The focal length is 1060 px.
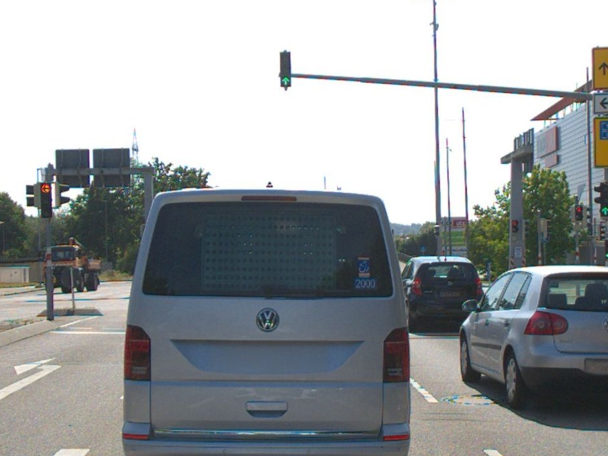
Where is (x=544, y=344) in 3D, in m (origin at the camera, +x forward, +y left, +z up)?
(10.44, -2.38, -1.09)

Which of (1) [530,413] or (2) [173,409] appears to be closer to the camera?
(2) [173,409]

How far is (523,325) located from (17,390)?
590cm

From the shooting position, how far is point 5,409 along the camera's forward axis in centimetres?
1094

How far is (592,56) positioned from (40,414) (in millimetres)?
19275

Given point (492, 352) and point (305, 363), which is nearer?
point (305, 363)

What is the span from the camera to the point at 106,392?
1232 cm

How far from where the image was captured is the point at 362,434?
6.19 metres

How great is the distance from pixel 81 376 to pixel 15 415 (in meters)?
3.65

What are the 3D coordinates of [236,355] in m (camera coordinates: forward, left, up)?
(6.19, 0.40, -0.71)

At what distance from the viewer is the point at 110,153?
2051 inches

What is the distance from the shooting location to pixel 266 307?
6209 mm

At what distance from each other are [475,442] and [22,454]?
372 cm

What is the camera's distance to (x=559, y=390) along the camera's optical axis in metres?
10.4

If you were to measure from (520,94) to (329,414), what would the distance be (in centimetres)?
2117

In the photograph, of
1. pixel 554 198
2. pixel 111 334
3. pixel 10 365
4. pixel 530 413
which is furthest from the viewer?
pixel 554 198

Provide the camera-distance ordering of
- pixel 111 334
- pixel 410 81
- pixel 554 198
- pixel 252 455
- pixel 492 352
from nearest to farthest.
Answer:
pixel 252 455
pixel 492 352
pixel 111 334
pixel 410 81
pixel 554 198

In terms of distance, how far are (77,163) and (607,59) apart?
105 ft

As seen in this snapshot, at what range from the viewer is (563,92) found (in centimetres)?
2629

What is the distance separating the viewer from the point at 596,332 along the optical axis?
10.3m

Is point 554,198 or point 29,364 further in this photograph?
point 554,198

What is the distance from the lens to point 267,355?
6.21 metres

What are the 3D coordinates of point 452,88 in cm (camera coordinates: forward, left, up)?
(2622, -366, 329)
